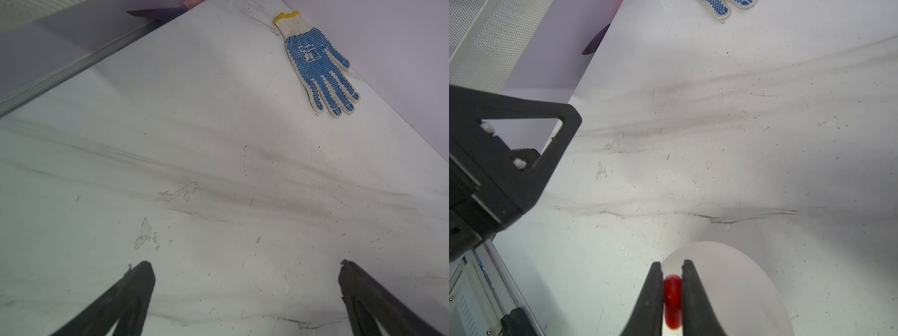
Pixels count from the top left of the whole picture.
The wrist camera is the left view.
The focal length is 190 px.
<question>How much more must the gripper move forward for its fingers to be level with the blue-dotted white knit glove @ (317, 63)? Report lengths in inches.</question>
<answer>About 13.9 in.</answer>
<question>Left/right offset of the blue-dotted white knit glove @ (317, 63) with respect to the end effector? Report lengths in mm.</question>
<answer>Right: 133 mm.</answer>
